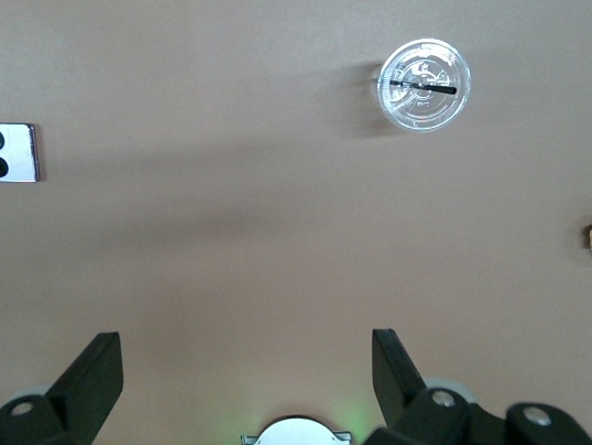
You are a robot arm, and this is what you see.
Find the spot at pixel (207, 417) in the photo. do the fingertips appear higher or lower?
higher
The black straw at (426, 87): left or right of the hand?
right
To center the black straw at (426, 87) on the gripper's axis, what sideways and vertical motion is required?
171 millimetres to the right, then 125 millimetres up
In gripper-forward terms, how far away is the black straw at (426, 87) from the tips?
296 millimetres
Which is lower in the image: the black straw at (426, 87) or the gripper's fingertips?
the gripper's fingertips
